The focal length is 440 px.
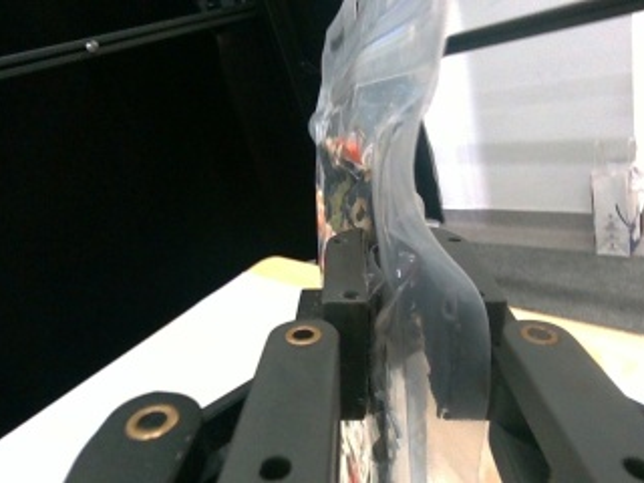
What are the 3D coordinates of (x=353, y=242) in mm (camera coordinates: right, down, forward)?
(7, 0, 99)

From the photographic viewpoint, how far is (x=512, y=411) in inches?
2.63

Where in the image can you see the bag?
(373, 129)

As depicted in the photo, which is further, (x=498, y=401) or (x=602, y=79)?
(x=602, y=79)

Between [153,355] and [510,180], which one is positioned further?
[510,180]

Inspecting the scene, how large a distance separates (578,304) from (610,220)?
1.094 ft

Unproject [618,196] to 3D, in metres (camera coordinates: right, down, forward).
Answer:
(0.919, -0.140, 1.279)

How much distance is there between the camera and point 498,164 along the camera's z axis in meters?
1.578

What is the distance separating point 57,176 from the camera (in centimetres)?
107.7

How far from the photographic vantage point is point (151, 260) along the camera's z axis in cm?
124.7

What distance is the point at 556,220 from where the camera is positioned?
152.0cm

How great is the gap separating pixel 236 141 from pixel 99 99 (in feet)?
1.249

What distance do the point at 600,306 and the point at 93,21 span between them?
4.922 ft

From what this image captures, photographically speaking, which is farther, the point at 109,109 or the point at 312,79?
the point at 312,79

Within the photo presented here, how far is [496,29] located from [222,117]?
78.7 cm

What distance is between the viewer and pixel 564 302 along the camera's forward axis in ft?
4.046

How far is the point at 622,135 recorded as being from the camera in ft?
4.059

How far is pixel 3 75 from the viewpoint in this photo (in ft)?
3.135
